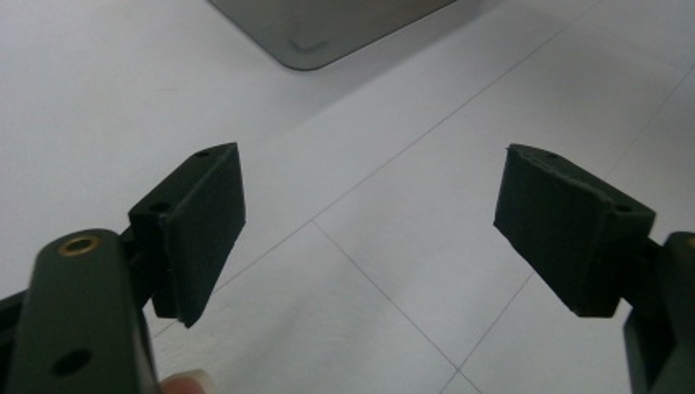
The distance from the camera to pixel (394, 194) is 19 centimetres.
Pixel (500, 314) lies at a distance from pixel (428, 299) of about 3 centimetres.
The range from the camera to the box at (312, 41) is 25 centimetres.
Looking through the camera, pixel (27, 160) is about 18 centimetres away.
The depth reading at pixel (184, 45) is 24 centimetres.
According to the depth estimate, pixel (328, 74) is 24 centimetres from the camera.
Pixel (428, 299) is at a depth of 16 centimetres.
